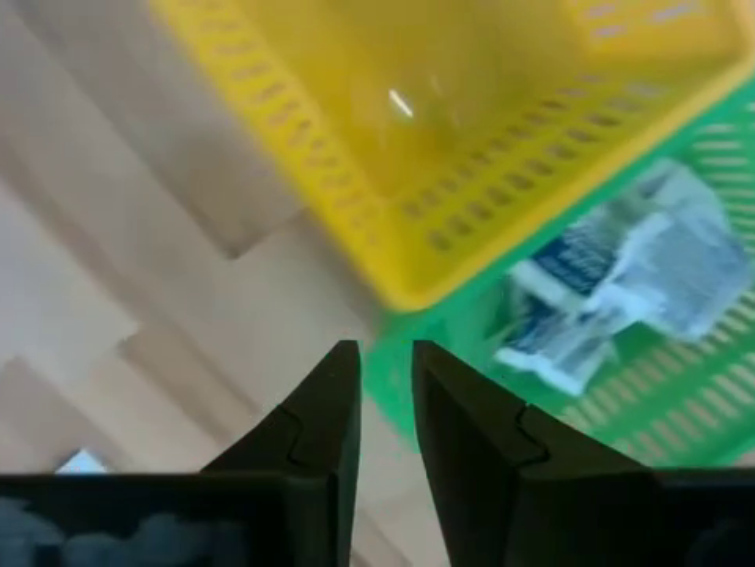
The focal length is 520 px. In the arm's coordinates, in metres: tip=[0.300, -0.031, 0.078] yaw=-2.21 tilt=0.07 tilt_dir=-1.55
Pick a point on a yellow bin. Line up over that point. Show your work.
Yellow bin: pixel (367, 237)
Where the gripper would land: (379, 315)
Offset right in the image ≈ -0.002 m
Offset up in the image ≈ 0.020 m
Image right, in the arm's axes = (cos(yaw), sin(yaw)) = (cos(-2.21), sin(-2.21)) = (-0.597, -0.803)
Image up, in the arm's axes = (-sin(yaw), cos(yaw)) = (0.803, -0.597)
Move = offset right × image right + offset up × image up = -0.002 × (-0.597, -0.803) + 0.020 × (0.803, -0.597) = (0.017, -0.010) m
Target = tip + move = (0.300, -0.031) + (0.017, -0.010) = (0.317, -0.041) m
Length of the move = √(0.017² + (-0.010)²) = 0.01972 m
Lined up already (within 0.02 m)? 0.01972 < 0.02, so yes
